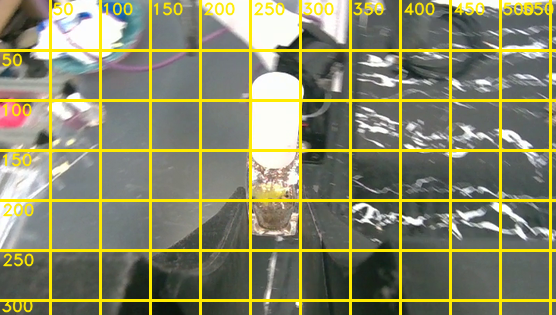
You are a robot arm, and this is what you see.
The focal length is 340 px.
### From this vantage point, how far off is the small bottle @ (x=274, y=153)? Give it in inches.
4.5

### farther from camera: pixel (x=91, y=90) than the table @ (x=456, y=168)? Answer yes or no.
Yes.

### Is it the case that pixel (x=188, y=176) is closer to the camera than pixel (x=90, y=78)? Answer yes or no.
Yes.

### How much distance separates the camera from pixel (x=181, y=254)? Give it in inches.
3.0

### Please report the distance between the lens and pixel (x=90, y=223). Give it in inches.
20.7

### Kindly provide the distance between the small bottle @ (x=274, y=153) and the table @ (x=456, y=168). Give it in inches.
16.4

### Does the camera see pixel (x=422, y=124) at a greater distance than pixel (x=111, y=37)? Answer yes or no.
No.

